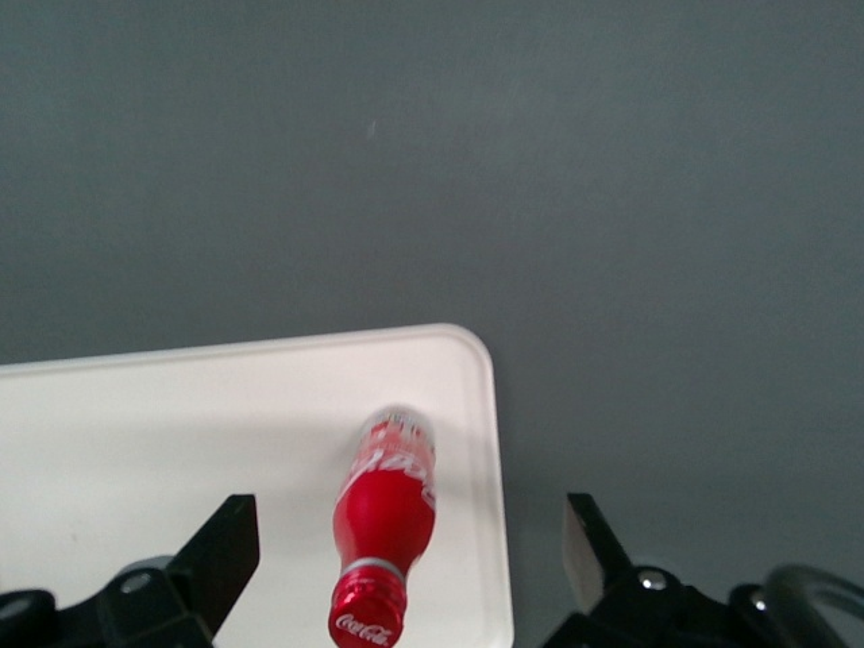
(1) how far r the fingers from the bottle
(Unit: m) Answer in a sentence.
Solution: From the end effector fingertips to the bottle it is 0.097 m.
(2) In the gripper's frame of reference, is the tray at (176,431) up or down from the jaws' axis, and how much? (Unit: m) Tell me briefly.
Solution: Move 0.047 m down.
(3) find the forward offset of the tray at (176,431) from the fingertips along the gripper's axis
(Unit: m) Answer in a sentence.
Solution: The approach-axis offset between the TCP and the tray is 0.200 m.
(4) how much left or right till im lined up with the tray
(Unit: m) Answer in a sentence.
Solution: Measured left/right from the fingertips, the tray sits 0.174 m to the left.
